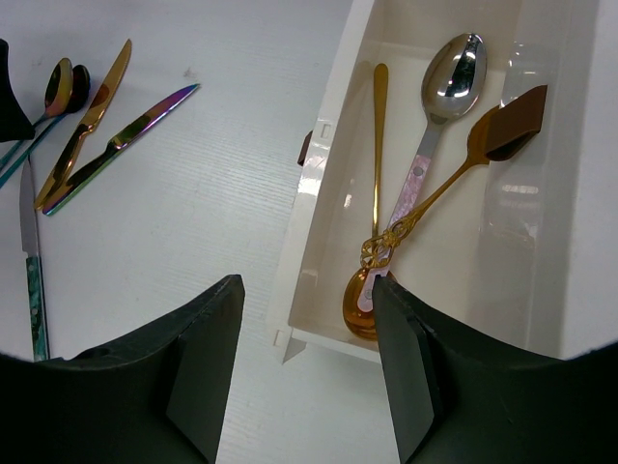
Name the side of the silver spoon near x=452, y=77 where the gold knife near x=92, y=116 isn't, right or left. Right.
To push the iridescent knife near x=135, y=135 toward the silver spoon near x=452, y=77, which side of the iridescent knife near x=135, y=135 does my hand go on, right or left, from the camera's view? Left.
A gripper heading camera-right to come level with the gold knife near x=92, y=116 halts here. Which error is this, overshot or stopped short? Overshot.
